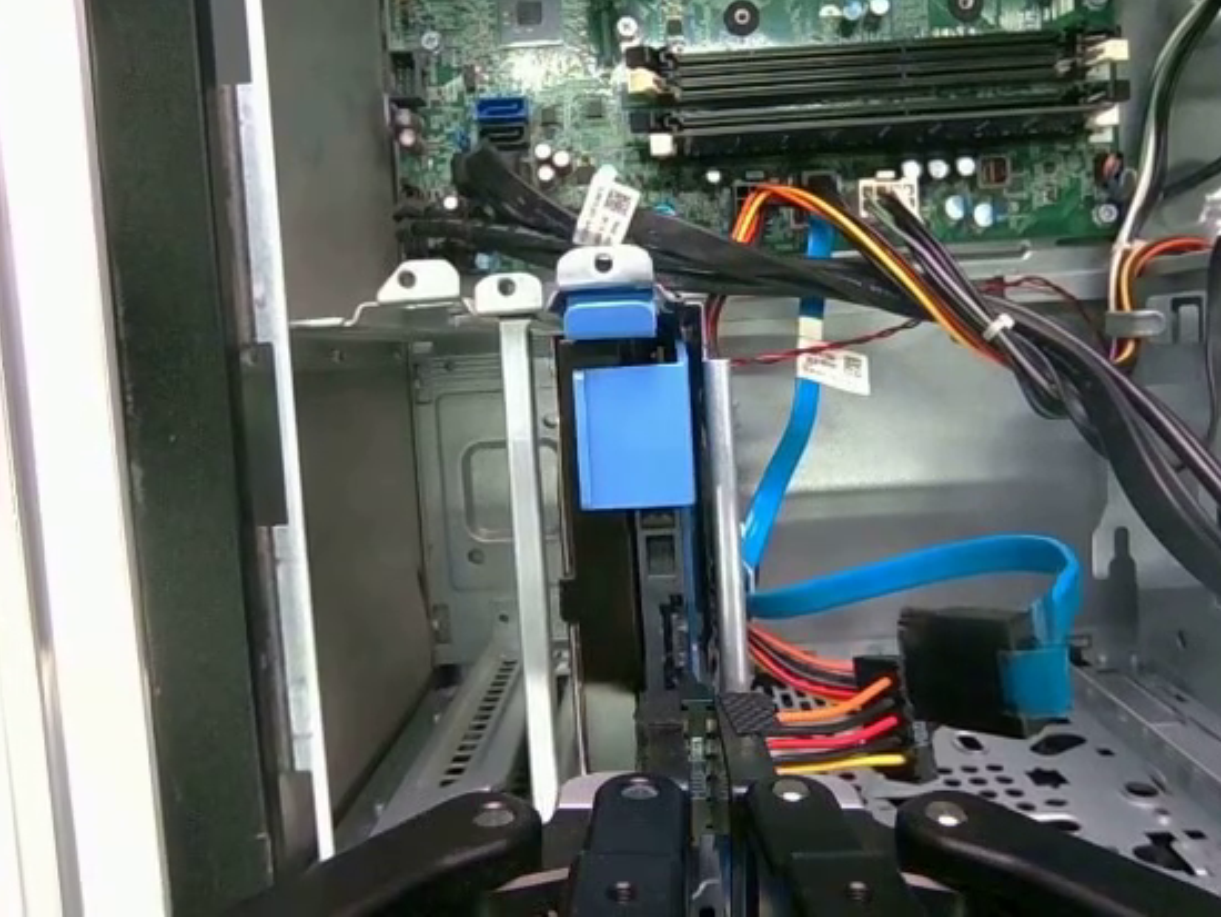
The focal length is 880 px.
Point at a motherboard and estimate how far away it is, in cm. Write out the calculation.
Location: (704, 23)
Endpoints: (389, 46), (1111, 46)
Size in pixels = 1111 − 389 = 722 px
True size ≈ 23.6 cm
Depth = focal length × true size / size in pixels = 880 × 23.6 / 722 = 28.8 cm
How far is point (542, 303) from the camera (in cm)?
16.1
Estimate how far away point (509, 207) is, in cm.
24.6
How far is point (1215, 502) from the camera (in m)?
0.218
